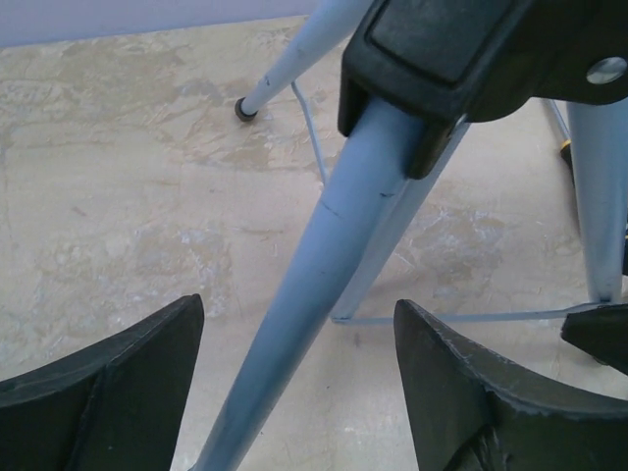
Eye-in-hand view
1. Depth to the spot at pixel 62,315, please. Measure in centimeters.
30.2 cm or so.
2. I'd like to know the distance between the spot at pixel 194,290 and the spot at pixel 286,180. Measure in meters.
About 0.116 m apart.
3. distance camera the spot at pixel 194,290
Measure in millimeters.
Estimated at 315 mm.
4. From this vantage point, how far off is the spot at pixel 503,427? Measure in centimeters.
Estimated at 6.4 cm.
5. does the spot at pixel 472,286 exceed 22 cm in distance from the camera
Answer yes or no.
yes
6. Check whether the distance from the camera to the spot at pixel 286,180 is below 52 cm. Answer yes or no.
yes
